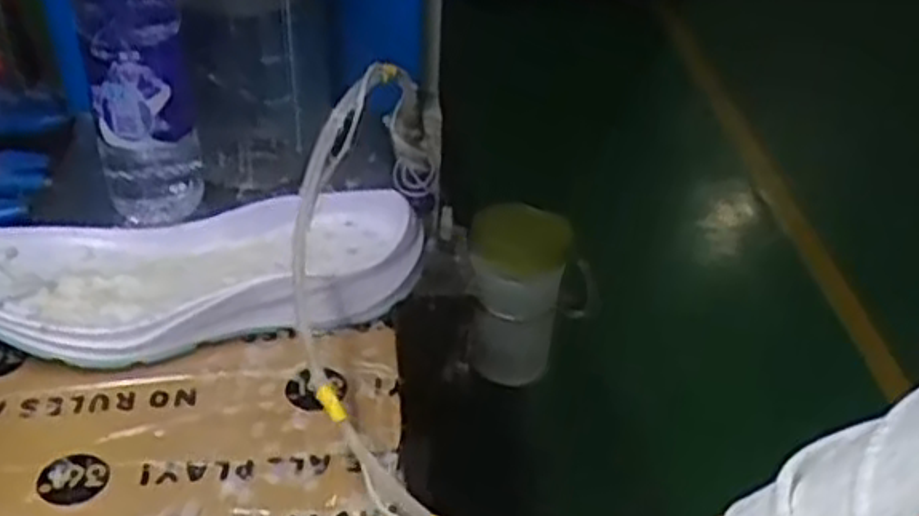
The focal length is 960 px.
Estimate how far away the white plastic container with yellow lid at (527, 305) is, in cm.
76.8
